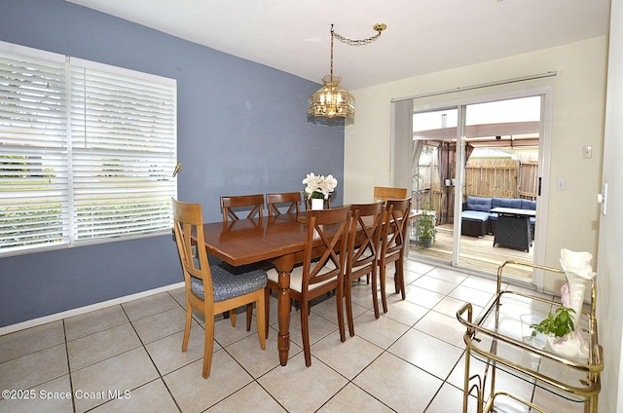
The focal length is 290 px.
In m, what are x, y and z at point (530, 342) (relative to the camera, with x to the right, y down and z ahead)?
(0.99, 0.61, 1.30)

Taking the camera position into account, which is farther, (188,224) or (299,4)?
(299,4)

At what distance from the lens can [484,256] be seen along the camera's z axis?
13.6ft

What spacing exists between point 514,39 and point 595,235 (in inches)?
81.5

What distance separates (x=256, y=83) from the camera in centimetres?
355

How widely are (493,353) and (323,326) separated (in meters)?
1.36

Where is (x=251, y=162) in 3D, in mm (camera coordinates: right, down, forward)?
(-746, -552, 3582)

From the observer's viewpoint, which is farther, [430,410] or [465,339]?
[430,410]

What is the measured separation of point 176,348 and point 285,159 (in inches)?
103

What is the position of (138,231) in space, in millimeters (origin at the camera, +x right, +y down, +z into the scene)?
(-1613, 232, 2684)

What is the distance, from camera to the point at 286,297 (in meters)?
1.87

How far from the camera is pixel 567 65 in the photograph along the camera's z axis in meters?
2.88

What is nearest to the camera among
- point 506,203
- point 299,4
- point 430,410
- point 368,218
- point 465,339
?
point 465,339

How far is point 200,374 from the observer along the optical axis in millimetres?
1796

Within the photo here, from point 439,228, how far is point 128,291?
4.02 metres

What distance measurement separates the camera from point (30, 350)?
200 cm

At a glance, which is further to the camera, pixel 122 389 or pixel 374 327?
pixel 374 327

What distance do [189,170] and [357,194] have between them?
268 centimetres

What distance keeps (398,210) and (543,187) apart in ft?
5.97

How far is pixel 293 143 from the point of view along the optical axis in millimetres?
4062

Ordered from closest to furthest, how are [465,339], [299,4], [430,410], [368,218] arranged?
[465,339] < [430,410] < [299,4] < [368,218]

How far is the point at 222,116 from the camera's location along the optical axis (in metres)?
3.27

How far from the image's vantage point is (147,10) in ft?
7.89
